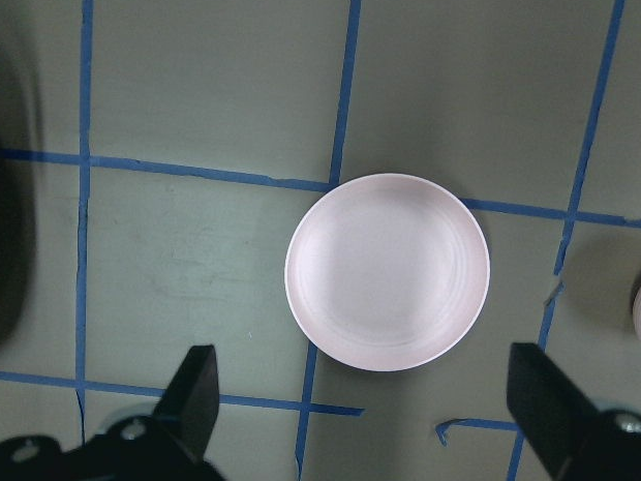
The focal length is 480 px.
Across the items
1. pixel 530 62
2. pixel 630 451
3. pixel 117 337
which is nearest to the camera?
pixel 630 451

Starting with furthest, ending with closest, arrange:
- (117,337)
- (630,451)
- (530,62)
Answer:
(117,337)
(530,62)
(630,451)

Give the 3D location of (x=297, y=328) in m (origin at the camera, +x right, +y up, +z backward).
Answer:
(-0.024, -0.092, -0.505)

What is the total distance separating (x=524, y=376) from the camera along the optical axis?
0.435 ft

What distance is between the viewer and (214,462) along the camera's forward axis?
53.6 cm

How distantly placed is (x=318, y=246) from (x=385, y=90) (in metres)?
0.162

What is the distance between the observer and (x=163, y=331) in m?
0.504

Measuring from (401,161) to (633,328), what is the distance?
0.308 metres

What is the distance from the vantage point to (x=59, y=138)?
46.2 centimetres

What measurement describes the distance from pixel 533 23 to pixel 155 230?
41.1cm

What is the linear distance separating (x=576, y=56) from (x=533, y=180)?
0.121 metres

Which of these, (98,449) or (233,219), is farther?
(233,219)

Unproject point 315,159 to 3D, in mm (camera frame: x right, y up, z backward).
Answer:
(-5, 78, -469)

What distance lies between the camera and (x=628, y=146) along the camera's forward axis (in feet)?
1.540

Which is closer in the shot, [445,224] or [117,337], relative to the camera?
[445,224]

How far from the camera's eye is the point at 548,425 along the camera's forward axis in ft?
0.386

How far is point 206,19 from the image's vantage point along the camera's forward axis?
44.2 centimetres

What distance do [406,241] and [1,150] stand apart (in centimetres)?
40.1

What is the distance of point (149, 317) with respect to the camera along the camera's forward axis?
50.1 cm

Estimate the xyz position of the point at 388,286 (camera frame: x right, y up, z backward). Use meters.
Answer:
(0.069, -0.046, -0.492)

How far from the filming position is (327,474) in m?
0.540

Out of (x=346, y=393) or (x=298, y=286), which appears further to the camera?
(x=346, y=393)

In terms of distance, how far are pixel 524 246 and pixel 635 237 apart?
11.4 cm
